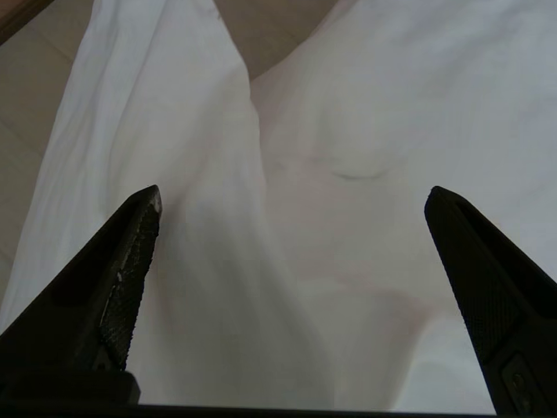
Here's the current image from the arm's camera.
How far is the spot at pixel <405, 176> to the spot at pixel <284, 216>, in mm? ~77 mm
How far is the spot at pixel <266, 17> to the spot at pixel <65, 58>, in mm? ~472 mm
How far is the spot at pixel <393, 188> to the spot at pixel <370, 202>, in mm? ~17 mm
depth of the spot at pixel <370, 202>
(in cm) It's about 22.6 cm away.
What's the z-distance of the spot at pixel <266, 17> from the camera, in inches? The camera is 35.9 in from the spot at pixel <266, 17>.
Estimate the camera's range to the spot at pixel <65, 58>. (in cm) Roughly 82.2 cm from the viewpoint.
